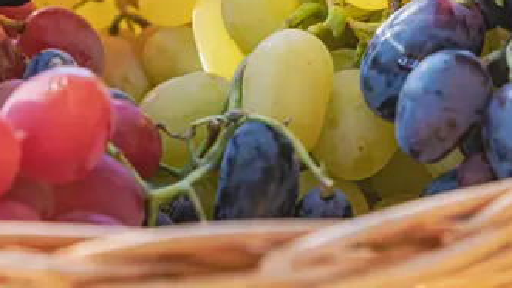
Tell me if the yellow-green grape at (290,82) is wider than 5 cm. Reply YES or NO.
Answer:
NO
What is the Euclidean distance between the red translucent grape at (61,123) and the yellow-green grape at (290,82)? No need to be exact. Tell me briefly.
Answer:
~8 cm
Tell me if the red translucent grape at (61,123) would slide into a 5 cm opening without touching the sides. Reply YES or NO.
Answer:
YES
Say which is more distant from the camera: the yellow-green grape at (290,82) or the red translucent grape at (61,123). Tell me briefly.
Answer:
The yellow-green grape is further away.
